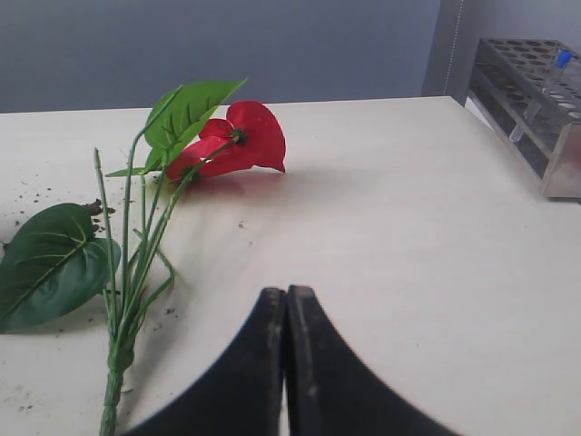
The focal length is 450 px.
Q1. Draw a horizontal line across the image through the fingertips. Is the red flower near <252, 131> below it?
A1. no

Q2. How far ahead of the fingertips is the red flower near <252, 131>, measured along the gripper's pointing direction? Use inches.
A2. approximately 14.5in

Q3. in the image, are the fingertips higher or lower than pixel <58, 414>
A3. higher

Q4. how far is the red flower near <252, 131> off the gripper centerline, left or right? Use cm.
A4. 3.4cm left

